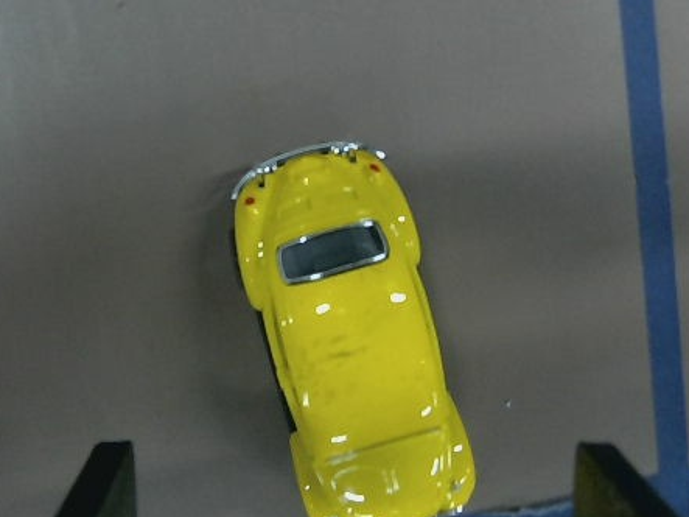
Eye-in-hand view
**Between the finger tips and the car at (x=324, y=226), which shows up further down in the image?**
In the image, the finger tips appear further down.

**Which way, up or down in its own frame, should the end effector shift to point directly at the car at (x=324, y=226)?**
For pointing at the car at (x=324, y=226), the required vertical shift in the gripper's own frame is up.

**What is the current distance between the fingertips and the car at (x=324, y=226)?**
From the fingertips, the distance to the car at (x=324, y=226) comes to 5.4 centimetres.

